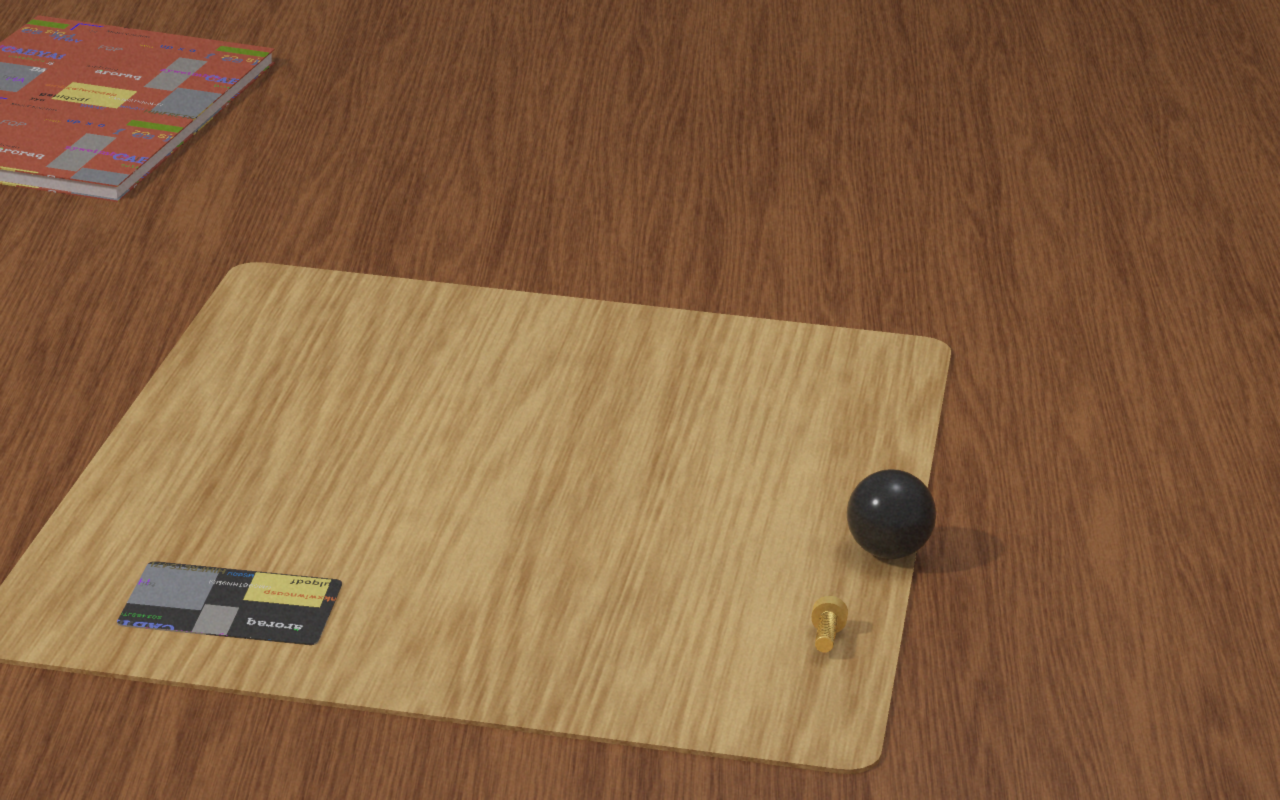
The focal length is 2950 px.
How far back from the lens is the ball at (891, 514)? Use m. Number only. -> 1.29
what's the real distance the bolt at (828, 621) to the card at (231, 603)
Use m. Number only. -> 0.25
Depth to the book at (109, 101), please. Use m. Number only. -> 1.74
